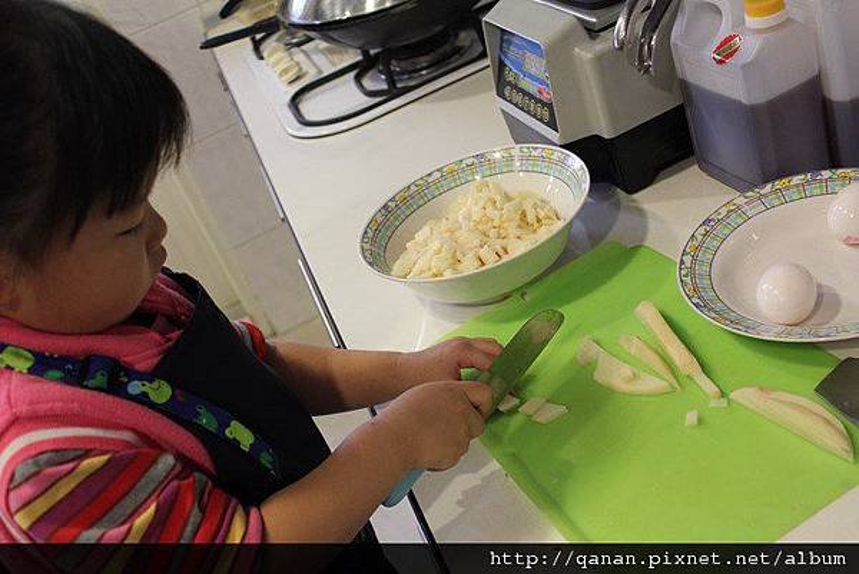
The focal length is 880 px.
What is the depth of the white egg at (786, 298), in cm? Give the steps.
Opposite edges: (786, 263), (786, 326)
Actual size ≈ 5.1 cm
Size in pixels = 326 - 263 = 63 px
Depth = focal length * actual size / size in pixels = 880 * 5.1 / 63 = 71.2 cm
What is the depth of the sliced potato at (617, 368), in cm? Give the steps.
Opposite edges: (581, 342), (669, 391)
Actual size ≈ 8.5 cm
Size in pixels = sqrt((669 - 581)^2 + (391 - 342)^2) = 101 px
Depth = focal length * actual size / size in pixels = 880 * 8.5 / 101 = 74.1 cm
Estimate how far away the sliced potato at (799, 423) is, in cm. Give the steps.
Opposite edges: (732, 391), (854, 457)
Actual size ≈ 10.0 cm
Size in pixels = sqrt((854 - 732)^2 + (457 - 391)^2) = 139 px
Depth = focal length * actual size / size in pixels = 880 * 10.0 / 139 = 63.3 cm
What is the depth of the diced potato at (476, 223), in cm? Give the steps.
Opposite edges: (406, 278), (536, 193)
Actual size ≈ 16.5 cm
Size in pixels = sqrt((536 - 406)^2 + (278 - 193)^2) = 155 px
Depth = focal length * actual size / size in pixels = 880 * 16.5 / 155 = 93.7 cm
